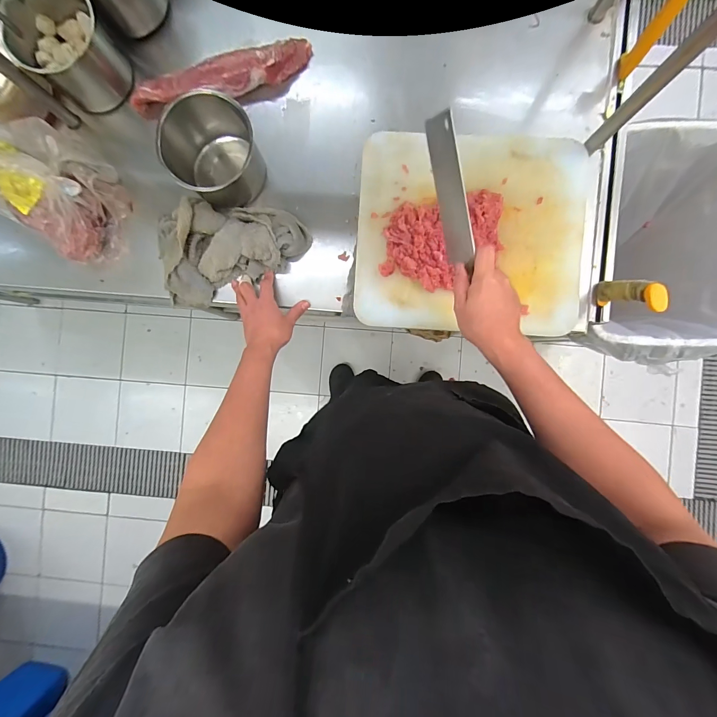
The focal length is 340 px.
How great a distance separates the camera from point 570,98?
616mm

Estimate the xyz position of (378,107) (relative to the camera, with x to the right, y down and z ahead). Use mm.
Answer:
(37, -468, 634)

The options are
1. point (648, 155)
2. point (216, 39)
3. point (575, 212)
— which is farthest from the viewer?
point (648, 155)

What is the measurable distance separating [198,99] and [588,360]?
1.594m

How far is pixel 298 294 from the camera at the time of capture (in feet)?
2.127

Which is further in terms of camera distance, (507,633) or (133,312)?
(133,312)

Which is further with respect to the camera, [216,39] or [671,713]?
[216,39]

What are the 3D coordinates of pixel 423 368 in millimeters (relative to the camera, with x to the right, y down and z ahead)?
(277, 42, 1451)

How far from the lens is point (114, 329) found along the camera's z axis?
1.553 m

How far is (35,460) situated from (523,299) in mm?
2093

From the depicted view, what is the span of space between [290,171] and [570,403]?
1.996 ft

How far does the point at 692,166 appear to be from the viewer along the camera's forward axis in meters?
0.775

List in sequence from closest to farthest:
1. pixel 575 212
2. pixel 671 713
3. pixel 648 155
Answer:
pixel 671 713 < pixel 575 212 < pixel 648 155

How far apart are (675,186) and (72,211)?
1.298 meters

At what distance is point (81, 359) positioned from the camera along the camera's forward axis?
155.0cm

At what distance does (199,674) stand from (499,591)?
0.152 m

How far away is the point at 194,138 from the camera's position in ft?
1.985

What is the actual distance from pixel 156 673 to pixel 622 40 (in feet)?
3.314

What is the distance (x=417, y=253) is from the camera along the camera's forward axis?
1.925ft

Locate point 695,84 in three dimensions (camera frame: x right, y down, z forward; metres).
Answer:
(1.343, -1.092, 1.354)

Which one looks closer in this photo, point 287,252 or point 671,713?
point 671,713

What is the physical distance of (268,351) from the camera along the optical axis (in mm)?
529

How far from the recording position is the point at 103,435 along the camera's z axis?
4.956 ft
